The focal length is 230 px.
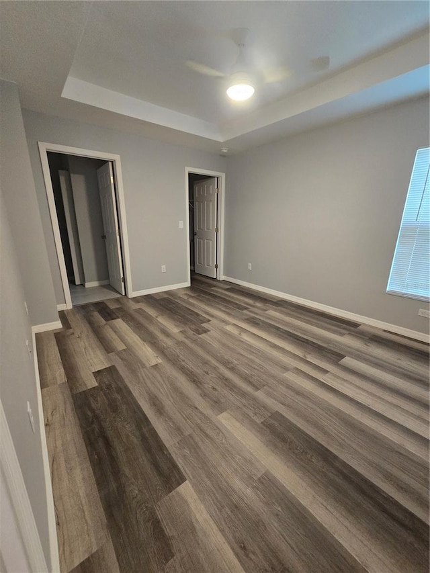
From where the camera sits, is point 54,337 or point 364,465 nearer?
point 364,465

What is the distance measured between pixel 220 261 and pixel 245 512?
435 centimetres

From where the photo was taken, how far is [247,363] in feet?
7.29

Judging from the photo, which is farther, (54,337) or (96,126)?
(96,126)

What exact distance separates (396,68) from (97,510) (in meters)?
3.77

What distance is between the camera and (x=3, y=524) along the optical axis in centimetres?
50

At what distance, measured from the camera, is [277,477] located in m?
1.25

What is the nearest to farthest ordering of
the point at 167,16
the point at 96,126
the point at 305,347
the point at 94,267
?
the point at 167,16
the point at 305,347
the point at 96,126
the point at 94,267

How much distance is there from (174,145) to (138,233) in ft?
5.25

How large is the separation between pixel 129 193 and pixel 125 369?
2.73 m

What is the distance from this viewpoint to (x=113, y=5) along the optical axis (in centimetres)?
160

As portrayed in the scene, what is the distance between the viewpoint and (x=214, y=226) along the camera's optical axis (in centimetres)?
496

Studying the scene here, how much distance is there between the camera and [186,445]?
142cm

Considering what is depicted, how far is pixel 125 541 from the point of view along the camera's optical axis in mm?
993

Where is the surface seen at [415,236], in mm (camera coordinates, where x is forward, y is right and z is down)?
(2613, 2274, -571)

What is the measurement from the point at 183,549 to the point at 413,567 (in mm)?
946

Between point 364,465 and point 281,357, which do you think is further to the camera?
point 281,357

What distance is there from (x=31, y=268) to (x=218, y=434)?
265cm

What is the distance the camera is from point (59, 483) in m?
1.20

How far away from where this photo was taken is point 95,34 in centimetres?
185

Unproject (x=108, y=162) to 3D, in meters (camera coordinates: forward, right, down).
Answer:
(3.49, -1.61, -1.87)

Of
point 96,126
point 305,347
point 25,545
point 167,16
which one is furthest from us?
point 96,126

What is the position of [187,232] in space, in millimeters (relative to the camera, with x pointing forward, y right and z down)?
(4414, -534, -1029)
